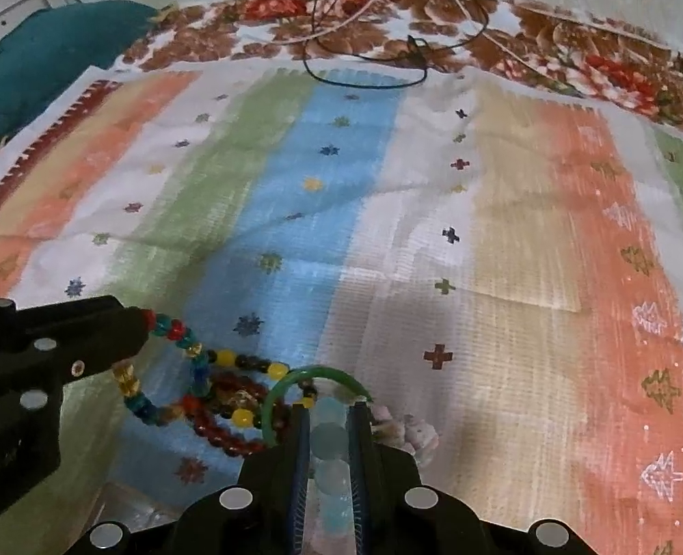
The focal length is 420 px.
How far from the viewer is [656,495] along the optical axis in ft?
0.659

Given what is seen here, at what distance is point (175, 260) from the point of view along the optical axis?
0.356m

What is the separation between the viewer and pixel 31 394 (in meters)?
0.072

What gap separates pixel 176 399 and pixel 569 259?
0.338m

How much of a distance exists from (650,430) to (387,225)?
0.273 m

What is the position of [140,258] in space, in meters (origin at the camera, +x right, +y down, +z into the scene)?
(-0.186, -0.021, 0.361)

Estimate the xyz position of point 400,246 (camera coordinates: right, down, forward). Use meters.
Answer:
(0.049, -0.026, 0.345)

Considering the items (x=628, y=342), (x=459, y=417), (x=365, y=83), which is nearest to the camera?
(x=459, y=417)

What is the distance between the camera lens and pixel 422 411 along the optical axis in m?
0.256

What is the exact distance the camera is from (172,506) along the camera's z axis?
221mm

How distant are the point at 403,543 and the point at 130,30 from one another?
3.349 feet

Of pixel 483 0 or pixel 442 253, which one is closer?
pixel 442 253

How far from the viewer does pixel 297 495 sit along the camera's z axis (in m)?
0.078

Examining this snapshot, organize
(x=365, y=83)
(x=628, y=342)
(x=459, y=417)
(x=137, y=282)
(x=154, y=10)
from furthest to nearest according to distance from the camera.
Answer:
(x=154, y=10) → (x=365, y=83) → (x=137, y=282) → (x=628, y=342) → (x=459, y=417)

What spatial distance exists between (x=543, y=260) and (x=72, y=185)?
542mm

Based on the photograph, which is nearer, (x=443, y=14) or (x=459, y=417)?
(x=459, y=417)

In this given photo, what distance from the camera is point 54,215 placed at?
1.370ft

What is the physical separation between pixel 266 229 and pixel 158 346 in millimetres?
141

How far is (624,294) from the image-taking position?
12.07 inches

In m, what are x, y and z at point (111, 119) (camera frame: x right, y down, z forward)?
(-0.359, -0.259, 0.563)

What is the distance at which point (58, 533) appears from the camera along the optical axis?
195 millimetres

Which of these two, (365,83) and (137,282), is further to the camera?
(365,83)

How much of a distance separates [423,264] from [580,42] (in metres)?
0.626
